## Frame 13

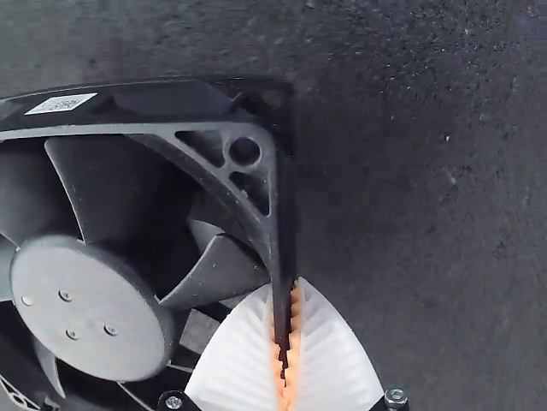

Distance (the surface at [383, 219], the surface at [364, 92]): 1.6 inches
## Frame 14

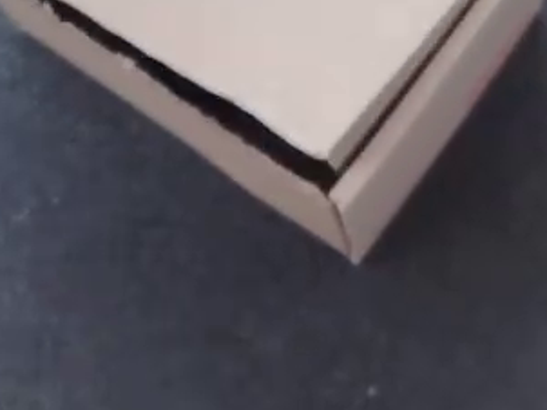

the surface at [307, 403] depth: 13.8 inches
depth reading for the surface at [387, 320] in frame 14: 13.9 inches
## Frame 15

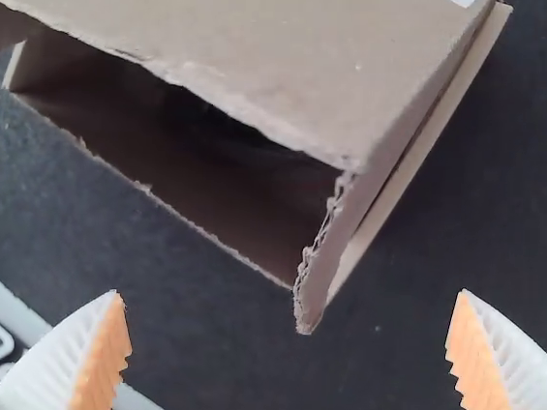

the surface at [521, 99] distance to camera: 8.9 inches
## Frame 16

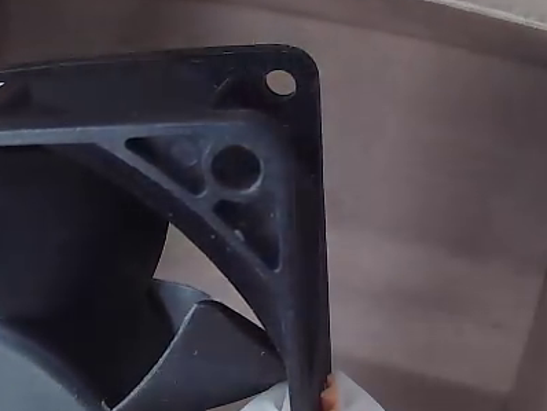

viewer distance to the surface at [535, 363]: 6.5 inches
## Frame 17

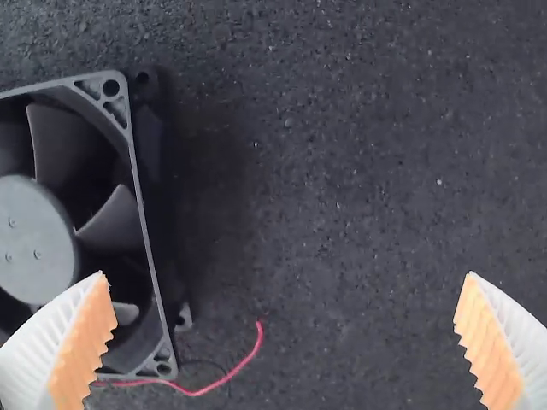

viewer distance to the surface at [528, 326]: 3.9 inches
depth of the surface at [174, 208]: 6.0 inches
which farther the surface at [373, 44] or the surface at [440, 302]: the surface at [440, 302]
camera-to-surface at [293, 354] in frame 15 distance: 11.4 inches
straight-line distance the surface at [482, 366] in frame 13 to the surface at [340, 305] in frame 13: 2.6 inches
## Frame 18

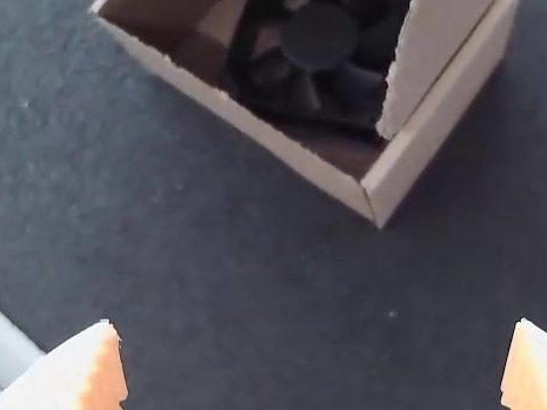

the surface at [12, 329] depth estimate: 15.2 inches
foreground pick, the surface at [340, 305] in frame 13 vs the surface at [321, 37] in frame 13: the surface at [321, 37] in frame 13
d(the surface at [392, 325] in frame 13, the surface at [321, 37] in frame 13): 4.0 inches
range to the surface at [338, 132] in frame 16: 7.3 inches
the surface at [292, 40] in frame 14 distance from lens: 11.0 inches
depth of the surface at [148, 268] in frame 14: 14.5 inches
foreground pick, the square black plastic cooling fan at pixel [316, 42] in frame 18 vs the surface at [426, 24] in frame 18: the surface at [426, 24] in frame 18
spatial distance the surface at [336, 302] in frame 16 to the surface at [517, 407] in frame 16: 2.1 inches
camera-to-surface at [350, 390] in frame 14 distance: 13.8 inches
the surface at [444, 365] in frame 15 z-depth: 10.3 inches
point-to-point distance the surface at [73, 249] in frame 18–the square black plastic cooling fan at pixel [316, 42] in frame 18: 7.5 inches
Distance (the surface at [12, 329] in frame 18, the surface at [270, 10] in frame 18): 10.1 inches
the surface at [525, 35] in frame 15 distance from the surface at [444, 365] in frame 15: 7.0 inches
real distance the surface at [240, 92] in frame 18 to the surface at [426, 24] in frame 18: 5.4 inches
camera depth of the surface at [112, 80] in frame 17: 4.3 inches
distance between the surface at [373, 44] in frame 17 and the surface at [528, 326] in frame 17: 3.7 inches
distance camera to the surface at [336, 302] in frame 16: 7.6 inches
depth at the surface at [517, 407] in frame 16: 6.8 inches
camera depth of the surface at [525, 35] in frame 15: 8.6 inches
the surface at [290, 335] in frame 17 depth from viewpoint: 6.6 inches
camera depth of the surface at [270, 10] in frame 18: 13.8 inches
